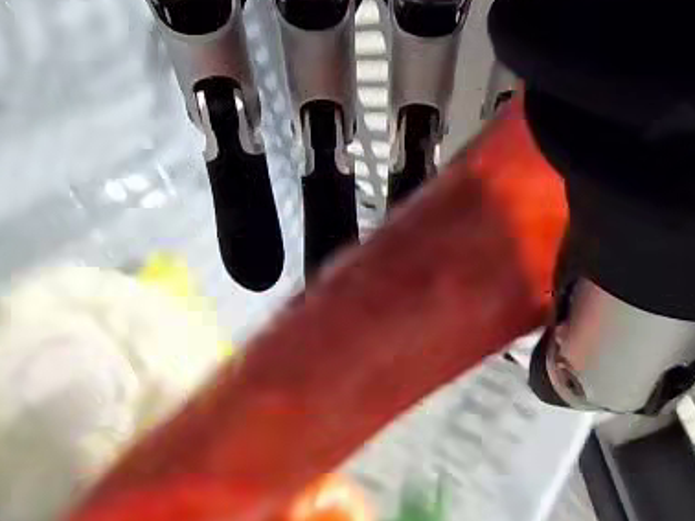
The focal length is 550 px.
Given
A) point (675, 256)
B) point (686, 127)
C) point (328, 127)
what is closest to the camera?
point (686, 127)

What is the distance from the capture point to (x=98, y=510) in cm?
17.7

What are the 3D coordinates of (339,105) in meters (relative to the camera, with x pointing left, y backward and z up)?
(0.002, -0.158, 0.044)

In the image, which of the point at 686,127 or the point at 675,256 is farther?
the point at 675,256

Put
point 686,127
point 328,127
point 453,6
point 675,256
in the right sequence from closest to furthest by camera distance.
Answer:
point 686,127 → point 675,256 → point 453,6 → point 328,127

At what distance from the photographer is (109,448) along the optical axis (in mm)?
222

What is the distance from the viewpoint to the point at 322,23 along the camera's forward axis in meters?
0.13

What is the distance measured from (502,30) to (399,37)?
61 mm

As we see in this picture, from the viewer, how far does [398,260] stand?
0.14 m

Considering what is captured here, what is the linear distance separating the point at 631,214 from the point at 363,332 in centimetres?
8.7

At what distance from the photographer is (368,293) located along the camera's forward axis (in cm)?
14.4

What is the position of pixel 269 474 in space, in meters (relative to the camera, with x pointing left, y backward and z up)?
(0.021, -0.162, -0.058)

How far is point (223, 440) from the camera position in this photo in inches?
6.42

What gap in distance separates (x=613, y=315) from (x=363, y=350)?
0.07 m

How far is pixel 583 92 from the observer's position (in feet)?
0.20

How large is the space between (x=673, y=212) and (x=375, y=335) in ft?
0.29

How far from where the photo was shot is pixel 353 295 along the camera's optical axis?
0.15 meters

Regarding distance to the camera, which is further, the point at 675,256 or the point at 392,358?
the point at 392,358

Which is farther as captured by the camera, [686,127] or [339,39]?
[339,39]

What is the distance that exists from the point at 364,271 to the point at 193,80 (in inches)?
2.45

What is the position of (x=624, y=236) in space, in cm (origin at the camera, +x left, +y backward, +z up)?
(-4.0, -7.5, 0.3)

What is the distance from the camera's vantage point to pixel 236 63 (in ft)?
0.46

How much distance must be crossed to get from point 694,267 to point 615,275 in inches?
0.61
